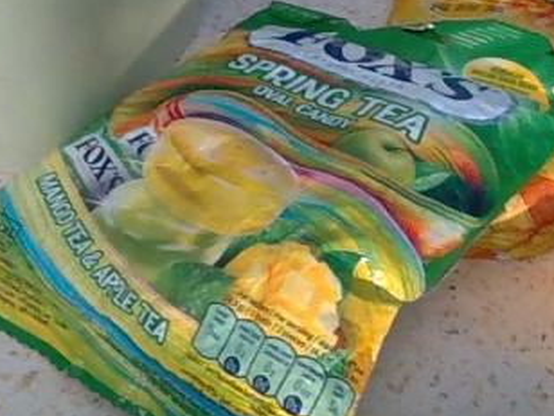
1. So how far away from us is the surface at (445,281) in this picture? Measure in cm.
Approximately 21.6 cm.
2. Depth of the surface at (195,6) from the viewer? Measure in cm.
Looks like 28.1 cm.
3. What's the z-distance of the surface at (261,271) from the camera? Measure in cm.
It's 16.7 cm away.
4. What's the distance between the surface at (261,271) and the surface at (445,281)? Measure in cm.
Approximately 7.4 cm.
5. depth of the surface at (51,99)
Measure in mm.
It's roughly 215 mm from the lens.
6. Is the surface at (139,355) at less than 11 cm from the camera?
no
